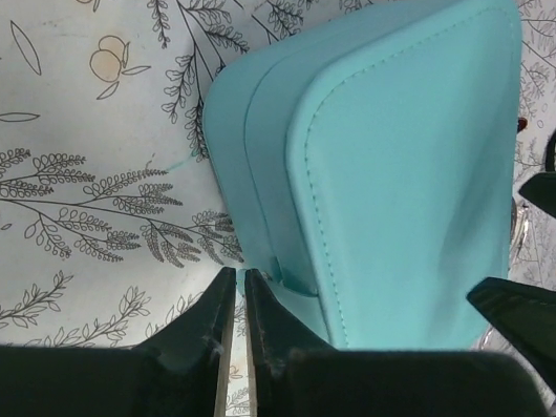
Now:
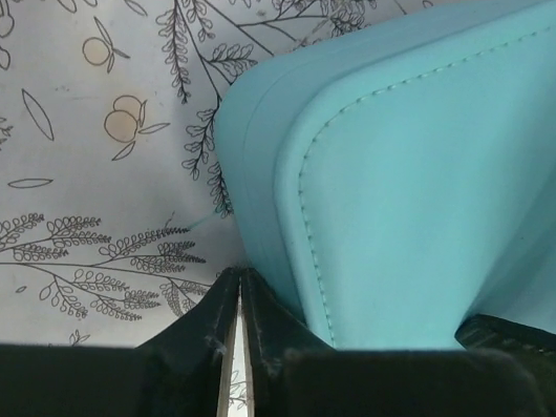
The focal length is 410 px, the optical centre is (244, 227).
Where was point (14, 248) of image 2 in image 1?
[0, 183]
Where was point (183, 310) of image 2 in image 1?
[162, 254]
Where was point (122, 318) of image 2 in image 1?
[104, 259]
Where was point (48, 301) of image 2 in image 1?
[33, 240]
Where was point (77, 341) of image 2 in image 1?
[60, 282]
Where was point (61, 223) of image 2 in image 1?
[47, 159]
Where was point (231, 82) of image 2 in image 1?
[206, 31]
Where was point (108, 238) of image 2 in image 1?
[92, 177]
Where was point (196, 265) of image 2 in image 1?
[174, 207]
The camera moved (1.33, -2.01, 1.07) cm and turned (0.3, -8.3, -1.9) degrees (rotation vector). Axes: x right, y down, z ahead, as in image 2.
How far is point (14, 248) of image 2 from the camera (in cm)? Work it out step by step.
Match in image 1: (0, 183)
Lens distortion: small
Corrected for the turn = (0, 183) rotated by (-0.3, 8.3, 1.9) degrees = (76, 182)
Disparity in y = 182 − 248 = -66 px
Pixels from centre = 182 − 227 = -45 px
Depth = (focal length × move down − pixels from centre × move ahead) / disparity = (410 × (-2.01) − (-45) × 1.07) / (-66) = (-824.1 − (-48.15)) / (-66) = -775.95 / (-66) = 11.8 cm
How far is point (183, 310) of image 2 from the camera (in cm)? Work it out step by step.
Match in image 1: (162, 254)
Lens distortion: small
Corrected for the turn = (162, 254) rotated by (-0.3, 8.3, 1.9) degrees = (222, 254)
Disparity in y = 254 − 310 = -56 px
Pixels from centre = 254 − 227 = 27 px
Depth = (focal length × move down − pixels from centre × move ahead) / disparity = (410 × (-2.01) − 27 × 1.07) / (-56) = (-824.1 − 28.89) / (-56) = -852.99 / (-56) = 15.2 cm
